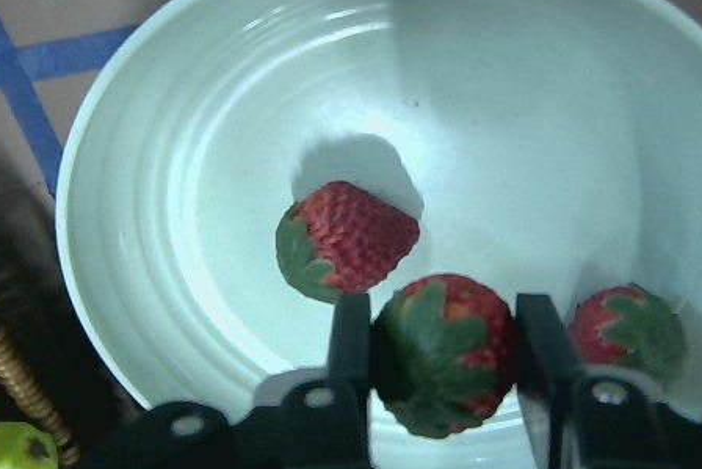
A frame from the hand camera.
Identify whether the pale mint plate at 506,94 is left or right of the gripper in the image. Right.
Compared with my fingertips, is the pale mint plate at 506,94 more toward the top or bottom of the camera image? Top.
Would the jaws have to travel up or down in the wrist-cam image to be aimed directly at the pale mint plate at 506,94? Up.
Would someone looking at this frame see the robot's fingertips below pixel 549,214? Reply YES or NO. YES.
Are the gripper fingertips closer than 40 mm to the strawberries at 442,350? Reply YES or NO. YES.
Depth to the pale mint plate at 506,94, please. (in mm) 187 mm.
